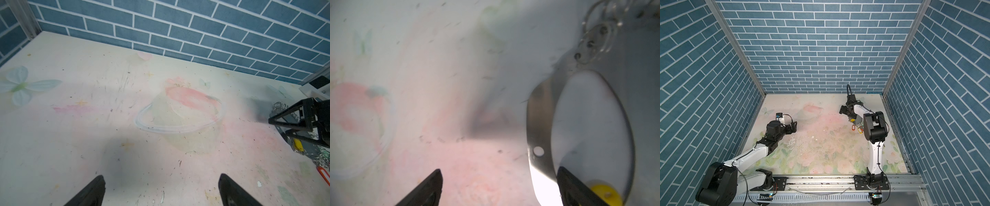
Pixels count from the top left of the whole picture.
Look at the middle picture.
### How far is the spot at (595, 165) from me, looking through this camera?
The camera is 0.090 meters from the spot at (595, 165).

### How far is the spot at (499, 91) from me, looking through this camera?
The camera is 0.109 meters from the spot at (499, 91).

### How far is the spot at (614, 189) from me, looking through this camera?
The camera is 0.088 meters from the spot at (614, 189).

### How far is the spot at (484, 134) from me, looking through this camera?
The camera is 0.117 meters from the spot at (484, 134).

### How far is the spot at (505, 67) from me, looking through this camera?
The camera is 0.105 meters from the spot at (505, 67).

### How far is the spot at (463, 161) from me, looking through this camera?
The camera is 0.128 meters from the spot at (463, 161).

